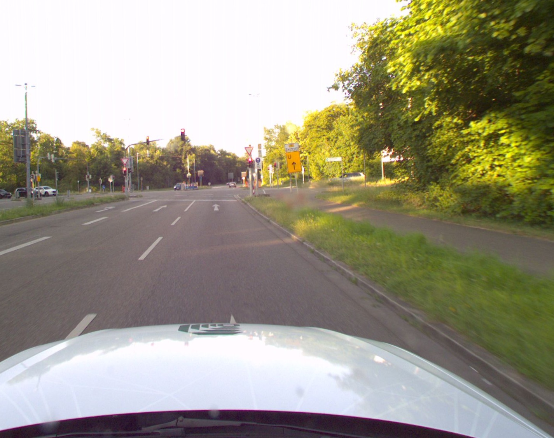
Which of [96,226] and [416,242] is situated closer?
[416,242]

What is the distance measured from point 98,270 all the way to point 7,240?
5147 mm

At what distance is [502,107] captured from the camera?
38.2 ft

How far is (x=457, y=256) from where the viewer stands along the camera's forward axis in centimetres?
612

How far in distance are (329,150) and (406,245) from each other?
64175mm

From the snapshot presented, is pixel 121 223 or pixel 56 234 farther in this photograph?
pixel 121 223

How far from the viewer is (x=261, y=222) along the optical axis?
45.0 ft

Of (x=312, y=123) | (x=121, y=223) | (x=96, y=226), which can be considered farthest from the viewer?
(x=312, y=123)

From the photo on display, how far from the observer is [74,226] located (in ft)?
40.5

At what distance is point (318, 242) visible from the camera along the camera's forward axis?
332 inches

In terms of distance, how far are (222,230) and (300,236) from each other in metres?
2.87

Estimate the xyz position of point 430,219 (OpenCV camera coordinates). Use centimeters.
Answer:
(426, -4, 1205)

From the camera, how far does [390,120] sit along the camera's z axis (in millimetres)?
17688

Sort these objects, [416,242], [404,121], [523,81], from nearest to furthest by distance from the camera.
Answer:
[416,242]
[523,81]
[404,121]

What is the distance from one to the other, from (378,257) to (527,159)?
6.14 metres

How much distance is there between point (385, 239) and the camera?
777cm

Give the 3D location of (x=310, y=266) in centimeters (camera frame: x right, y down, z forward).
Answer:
(49, 79, 681)

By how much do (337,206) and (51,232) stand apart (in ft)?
40.0

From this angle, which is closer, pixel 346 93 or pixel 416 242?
pixel 416 242

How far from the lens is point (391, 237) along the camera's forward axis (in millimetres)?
7797

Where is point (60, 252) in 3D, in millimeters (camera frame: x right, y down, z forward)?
(-4804, 772, 7714)

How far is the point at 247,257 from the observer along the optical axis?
7.54 meters

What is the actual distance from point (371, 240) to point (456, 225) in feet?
12.0
